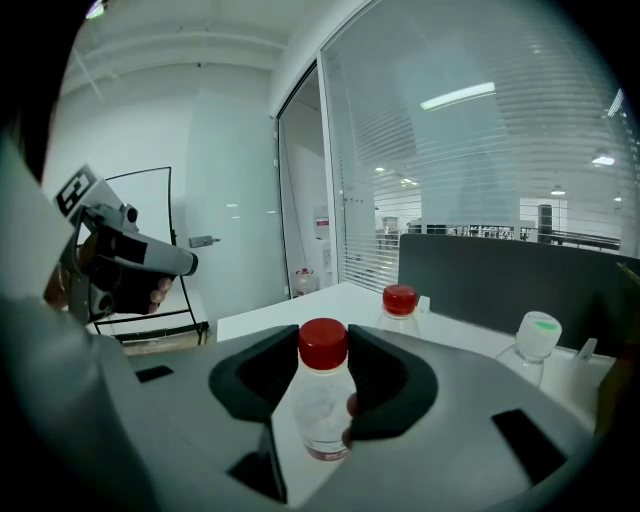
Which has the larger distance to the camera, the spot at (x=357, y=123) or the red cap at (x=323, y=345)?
spot at (x=357, y=123)
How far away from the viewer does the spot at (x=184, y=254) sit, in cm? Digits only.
11.1
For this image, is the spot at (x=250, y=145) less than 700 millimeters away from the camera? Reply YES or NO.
NO
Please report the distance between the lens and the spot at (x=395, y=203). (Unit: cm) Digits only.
54.0
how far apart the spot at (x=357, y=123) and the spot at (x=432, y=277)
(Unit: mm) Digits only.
735
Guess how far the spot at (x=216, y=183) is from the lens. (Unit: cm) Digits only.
109.6
